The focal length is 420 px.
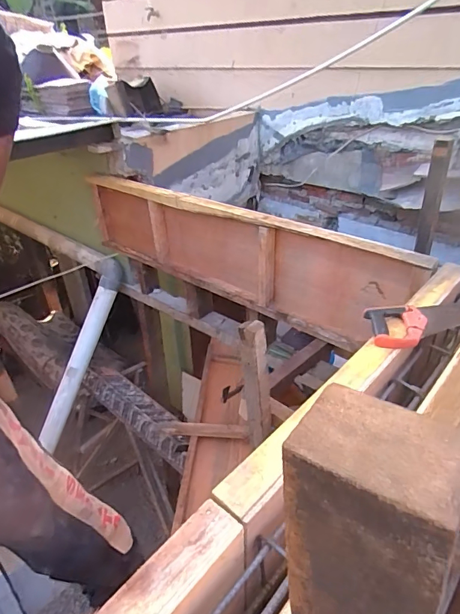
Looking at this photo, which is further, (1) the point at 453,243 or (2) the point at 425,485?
(1) the point at 453,243

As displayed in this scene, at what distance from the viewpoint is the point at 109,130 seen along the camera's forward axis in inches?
73.70

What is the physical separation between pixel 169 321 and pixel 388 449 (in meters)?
2.63

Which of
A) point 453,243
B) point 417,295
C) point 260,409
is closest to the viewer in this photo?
point 417,295

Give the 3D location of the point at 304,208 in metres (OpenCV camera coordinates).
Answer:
(0.448, -0.596, 2.534)

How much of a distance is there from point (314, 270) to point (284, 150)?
119.8 cm

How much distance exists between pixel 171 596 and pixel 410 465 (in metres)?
0.48

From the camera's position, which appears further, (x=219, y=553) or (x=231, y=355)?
(x=231, y=355)

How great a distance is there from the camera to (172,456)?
2.19m

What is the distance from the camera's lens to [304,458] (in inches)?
6.56

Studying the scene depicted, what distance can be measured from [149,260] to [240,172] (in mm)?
821

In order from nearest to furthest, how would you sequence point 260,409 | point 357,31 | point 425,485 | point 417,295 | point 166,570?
point 425,485
point 166,570
point 417,295
point 260,409
point 357,31

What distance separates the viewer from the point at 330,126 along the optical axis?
215.8 centimetres

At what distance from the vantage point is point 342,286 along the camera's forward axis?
1427mm

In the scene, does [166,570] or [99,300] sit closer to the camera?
[166,570]

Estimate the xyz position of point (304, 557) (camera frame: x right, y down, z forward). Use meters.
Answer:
(0.035, 0.118, 0.198)

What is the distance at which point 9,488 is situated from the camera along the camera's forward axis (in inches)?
22.00

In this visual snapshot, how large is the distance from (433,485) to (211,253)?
169.0cm

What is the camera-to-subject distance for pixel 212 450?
216.1 centimetres

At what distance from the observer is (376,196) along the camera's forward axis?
2.13 metres

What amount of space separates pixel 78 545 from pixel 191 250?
4.436 ft

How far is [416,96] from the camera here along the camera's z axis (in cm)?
182.2

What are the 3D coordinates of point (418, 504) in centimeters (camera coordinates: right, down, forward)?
(6.4, 6.7, 14.4)
